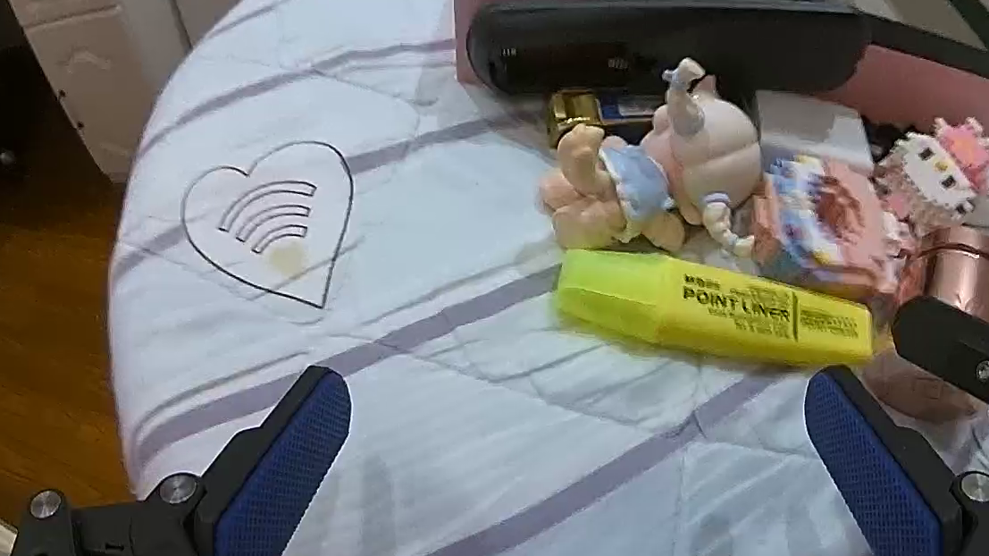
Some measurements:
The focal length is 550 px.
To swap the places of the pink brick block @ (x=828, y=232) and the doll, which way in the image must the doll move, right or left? Right.
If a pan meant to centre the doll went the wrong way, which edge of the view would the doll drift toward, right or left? Right.
